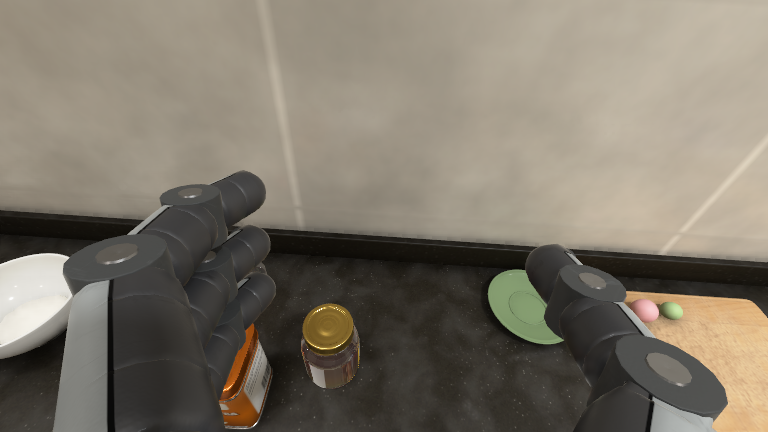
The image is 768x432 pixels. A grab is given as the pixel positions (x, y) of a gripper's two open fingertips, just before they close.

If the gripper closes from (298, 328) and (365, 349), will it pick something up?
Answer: Yes

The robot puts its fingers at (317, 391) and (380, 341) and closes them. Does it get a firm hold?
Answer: No

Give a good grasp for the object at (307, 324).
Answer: [[293, 350], [366, 334]]

